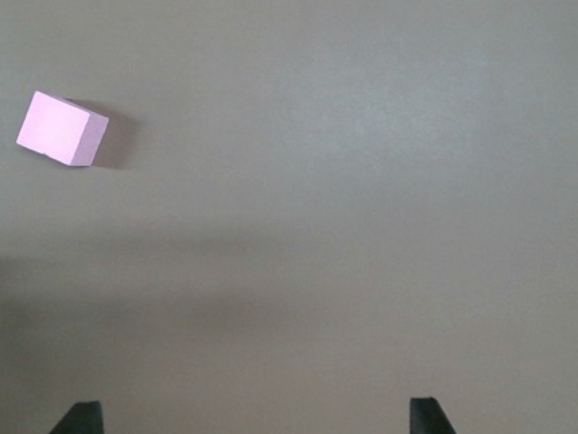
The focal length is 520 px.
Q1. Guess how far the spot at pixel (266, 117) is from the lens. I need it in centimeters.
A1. 59.8 cm

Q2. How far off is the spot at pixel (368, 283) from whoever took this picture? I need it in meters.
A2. 0.618 m

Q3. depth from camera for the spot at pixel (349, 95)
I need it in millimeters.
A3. 593 mm

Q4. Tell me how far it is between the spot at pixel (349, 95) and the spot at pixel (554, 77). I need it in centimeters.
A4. 23.3 cm

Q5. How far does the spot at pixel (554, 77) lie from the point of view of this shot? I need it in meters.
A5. 0.585 m

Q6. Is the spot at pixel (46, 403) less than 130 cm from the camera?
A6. Yes

